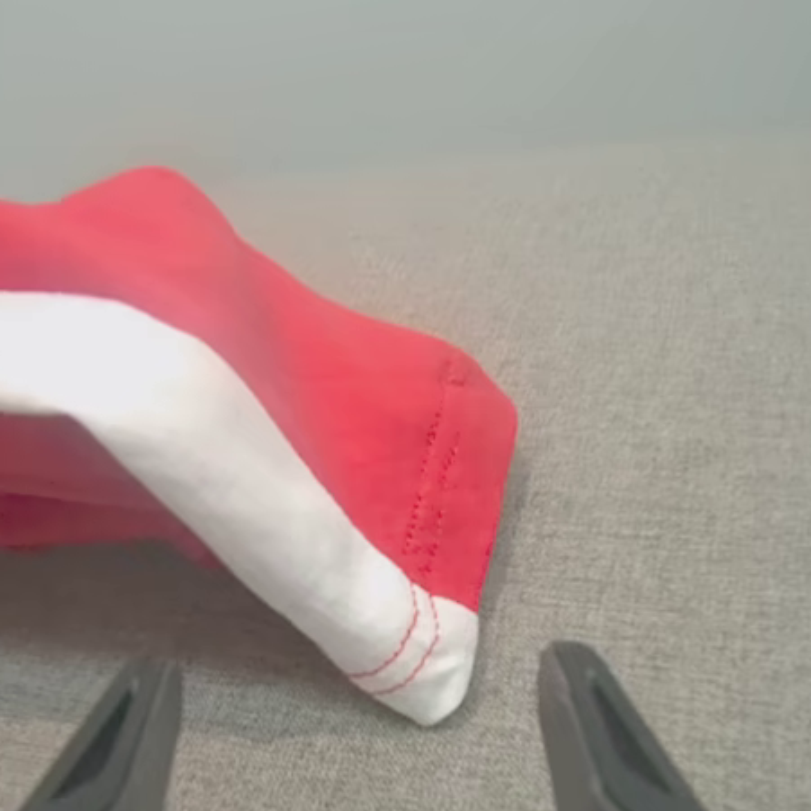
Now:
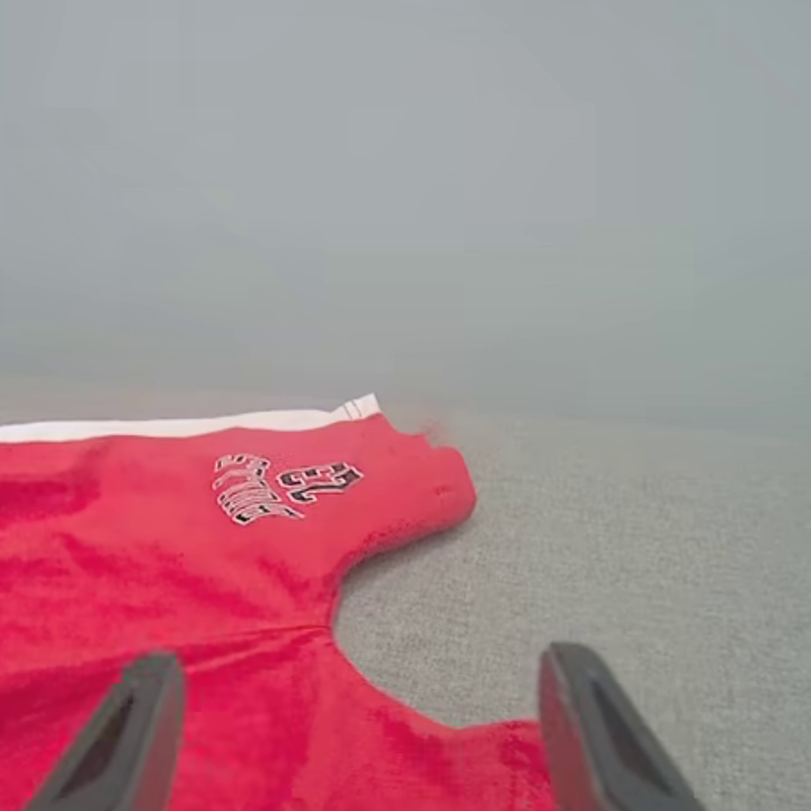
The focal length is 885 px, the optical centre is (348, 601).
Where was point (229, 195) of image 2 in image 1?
out of view
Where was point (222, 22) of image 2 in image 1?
out of view
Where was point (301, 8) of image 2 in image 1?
out of view
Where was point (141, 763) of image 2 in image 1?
on the gripper
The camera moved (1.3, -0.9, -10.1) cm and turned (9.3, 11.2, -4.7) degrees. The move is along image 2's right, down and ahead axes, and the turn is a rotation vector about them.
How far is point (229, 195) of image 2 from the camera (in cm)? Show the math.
Match in image 1: out of view, so can't triangulate
Depth ≈ 71.5 cm
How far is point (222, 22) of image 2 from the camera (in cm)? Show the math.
Match in image 1: out of view, so can't triangulate
Depth ≈ 64.0 cm
